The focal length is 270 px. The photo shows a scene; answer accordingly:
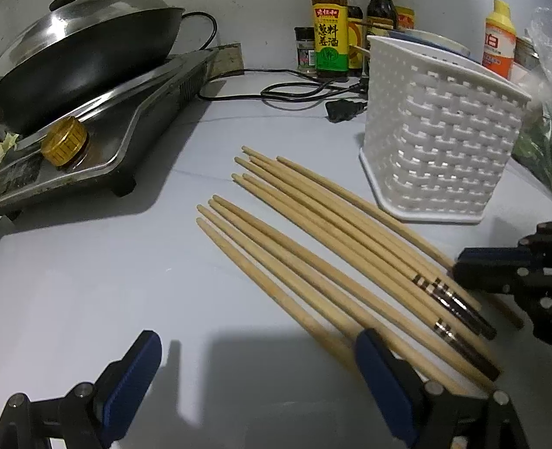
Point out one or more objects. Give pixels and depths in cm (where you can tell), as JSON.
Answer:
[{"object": "counter", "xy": [87, 277], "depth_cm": 16.2}, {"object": "wok", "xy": [87, 56]}, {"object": "stove", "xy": [96, 138], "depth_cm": 16.6}, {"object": "bottles", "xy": [347, 25]}]

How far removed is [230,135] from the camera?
0.29 metres

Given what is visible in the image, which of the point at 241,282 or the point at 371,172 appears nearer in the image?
the point at 241,282

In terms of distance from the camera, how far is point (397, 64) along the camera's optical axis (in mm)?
124

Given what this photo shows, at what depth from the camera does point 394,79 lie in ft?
0.44

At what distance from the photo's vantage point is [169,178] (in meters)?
0.24

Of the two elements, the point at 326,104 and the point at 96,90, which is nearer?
the point at 96,90

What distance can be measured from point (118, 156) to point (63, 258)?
0.11m

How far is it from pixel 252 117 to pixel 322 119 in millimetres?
87

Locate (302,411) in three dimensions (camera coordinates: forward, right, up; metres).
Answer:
(0.099, 0.014, -0.084)

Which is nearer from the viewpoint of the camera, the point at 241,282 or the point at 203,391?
the point at 203,391

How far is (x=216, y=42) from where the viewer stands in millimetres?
476

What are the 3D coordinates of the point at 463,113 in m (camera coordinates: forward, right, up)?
(0.114, 0.107, 0.067)

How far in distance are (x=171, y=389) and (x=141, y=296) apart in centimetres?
6.5

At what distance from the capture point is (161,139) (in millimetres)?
309

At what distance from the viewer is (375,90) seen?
0.17m

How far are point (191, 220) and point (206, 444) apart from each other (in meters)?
0.15

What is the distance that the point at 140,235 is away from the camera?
18.8cm
